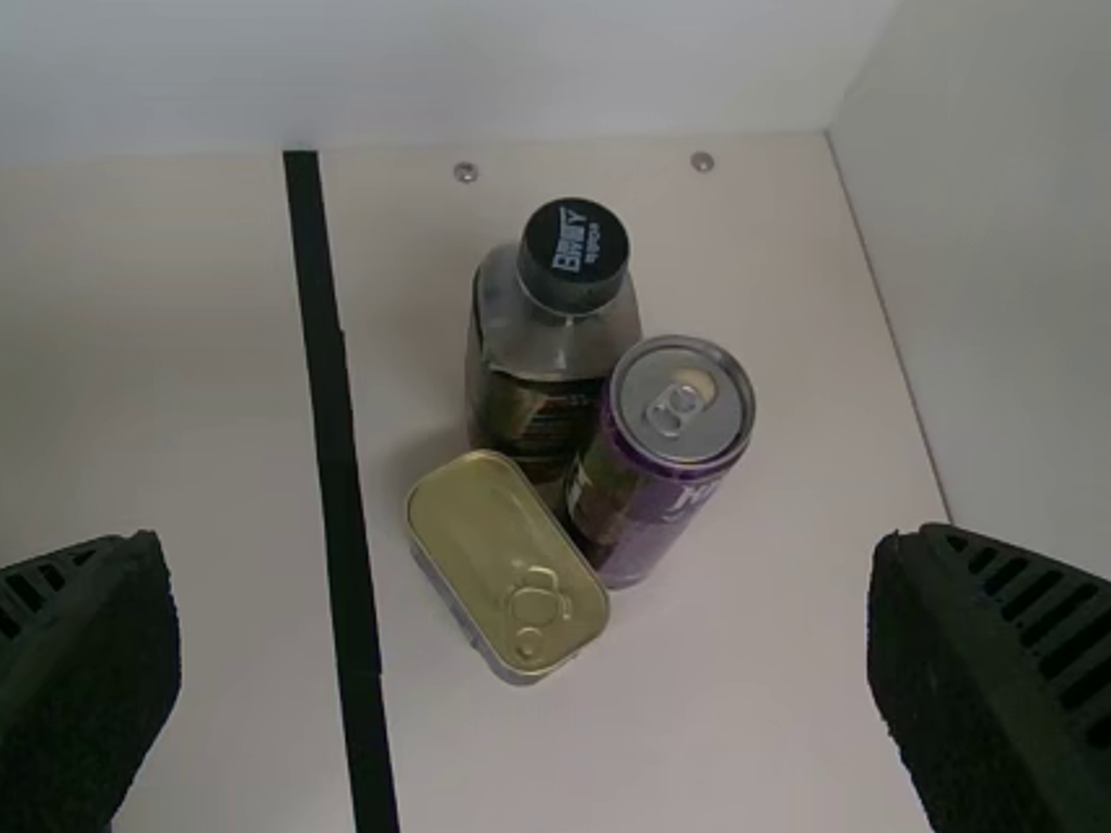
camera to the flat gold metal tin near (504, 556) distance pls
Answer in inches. About 17.4 in from the camera.
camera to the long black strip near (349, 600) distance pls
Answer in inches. About 18.6 in from the camera.
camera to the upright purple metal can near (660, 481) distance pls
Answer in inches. About 14.5 in from the camera.
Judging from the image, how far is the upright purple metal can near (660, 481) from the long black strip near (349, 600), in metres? Close to 0.180 m.
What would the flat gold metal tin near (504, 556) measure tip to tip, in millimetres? It's about 102 mm long.
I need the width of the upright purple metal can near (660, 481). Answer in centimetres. I'd say 4.6 cm.
